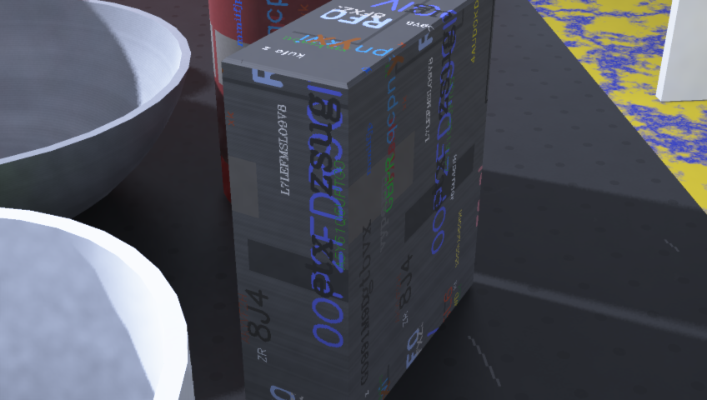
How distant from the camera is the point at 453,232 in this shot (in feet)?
0.807

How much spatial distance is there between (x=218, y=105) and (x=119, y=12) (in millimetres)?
72

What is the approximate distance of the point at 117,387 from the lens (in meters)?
0.158

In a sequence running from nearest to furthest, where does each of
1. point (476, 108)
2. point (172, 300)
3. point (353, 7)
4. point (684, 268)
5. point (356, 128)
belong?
point (172, 300) < point (356, 128) < point (353, 7) < point (476, 108) < point (684, 268)

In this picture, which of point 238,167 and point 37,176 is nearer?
point 238,167

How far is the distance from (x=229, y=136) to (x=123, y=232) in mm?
120

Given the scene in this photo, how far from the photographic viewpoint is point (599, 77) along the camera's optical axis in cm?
215.9

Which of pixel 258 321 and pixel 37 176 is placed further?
pixel 37 176

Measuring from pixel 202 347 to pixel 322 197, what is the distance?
0.081 meters

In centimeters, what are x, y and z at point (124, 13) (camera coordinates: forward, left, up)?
(34.4, 8.5, 6.9)

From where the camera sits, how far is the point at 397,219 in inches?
8.23

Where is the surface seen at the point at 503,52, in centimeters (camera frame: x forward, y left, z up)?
(43.9, -7.1, 6.9)

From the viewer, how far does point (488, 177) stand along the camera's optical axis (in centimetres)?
33.2

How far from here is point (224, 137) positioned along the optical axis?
304 mm

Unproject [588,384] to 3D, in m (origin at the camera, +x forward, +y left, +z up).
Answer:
(0.236, -0.059, -0.047)

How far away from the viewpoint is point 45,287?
155 millimetres

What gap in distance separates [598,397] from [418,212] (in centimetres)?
6.6

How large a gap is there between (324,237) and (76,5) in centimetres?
20.7

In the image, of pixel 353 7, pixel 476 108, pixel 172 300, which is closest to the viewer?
pixel 172 300

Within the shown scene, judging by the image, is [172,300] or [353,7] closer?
[172,300]

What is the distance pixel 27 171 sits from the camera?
24.3 centimetres

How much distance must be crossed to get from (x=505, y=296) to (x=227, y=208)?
0.327 ft

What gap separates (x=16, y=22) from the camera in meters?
0.358
